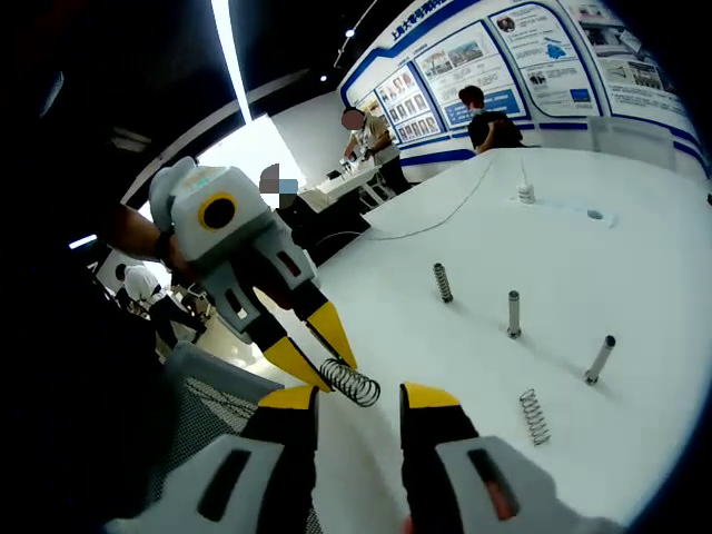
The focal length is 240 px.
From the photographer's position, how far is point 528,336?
0.195m

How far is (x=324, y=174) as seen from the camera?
14.035ft

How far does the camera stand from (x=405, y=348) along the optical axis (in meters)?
0.271

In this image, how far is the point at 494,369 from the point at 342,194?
203.9cm

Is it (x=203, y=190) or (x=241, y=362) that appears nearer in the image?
(x=203, y=190)

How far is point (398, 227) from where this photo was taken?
588mm

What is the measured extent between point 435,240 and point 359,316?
0.719 ft

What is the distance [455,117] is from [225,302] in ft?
9.608

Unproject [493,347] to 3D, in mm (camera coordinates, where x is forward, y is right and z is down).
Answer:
(211, 141, 76)

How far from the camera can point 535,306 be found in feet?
0.712

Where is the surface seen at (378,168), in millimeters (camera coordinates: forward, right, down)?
(2085, 178, -1032)

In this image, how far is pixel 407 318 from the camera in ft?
1.022

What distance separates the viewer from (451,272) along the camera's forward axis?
1.138 feet

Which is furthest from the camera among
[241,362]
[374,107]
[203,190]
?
[374,107]

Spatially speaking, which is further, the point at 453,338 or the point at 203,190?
the point at 453,338

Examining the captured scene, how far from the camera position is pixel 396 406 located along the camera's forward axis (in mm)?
211

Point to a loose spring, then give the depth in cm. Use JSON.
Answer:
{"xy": [533, 416], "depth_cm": 12.8}

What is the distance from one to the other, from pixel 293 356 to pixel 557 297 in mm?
288
